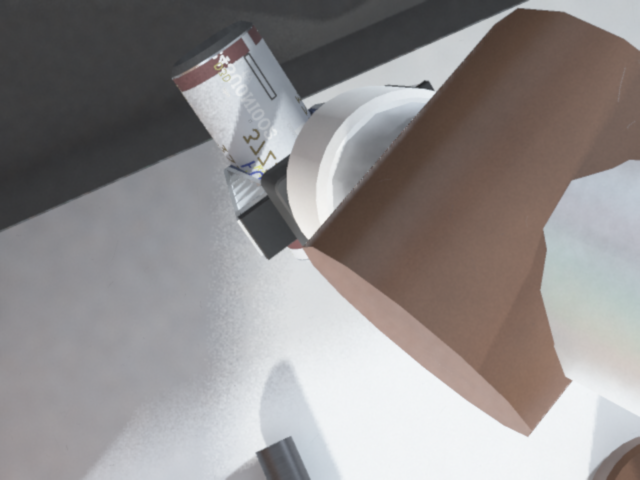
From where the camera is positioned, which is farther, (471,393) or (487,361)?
(471,393)

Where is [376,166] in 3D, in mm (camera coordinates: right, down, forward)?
(16, -21, 265)

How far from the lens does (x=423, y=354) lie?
10.84 inches

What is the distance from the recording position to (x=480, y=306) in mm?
227

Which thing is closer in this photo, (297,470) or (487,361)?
(487,361)

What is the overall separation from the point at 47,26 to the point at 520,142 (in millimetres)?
341

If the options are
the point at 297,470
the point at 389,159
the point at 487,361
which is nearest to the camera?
the point at 487,361

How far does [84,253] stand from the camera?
655 mm

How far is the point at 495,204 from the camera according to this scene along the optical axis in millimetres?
231

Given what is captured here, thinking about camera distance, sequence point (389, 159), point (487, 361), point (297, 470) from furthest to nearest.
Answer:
point (297, 470)
point (389, 159)
point (487, 361)

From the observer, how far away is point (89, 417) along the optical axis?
63.5 centimetres

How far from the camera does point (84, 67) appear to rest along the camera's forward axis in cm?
56.2

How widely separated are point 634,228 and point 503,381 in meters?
0.049

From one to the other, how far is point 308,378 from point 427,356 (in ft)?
1.225

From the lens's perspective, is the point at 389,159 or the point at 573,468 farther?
the point at 573,468

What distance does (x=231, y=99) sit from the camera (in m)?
0.483

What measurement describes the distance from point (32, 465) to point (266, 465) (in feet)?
0.536

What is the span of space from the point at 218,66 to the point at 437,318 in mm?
285

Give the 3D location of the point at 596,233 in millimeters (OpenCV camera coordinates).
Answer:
(67, -2, 222)

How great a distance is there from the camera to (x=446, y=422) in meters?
0.633

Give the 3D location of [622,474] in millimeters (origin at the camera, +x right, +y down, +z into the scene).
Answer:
(195, 151, 592)

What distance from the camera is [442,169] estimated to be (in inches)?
9.43
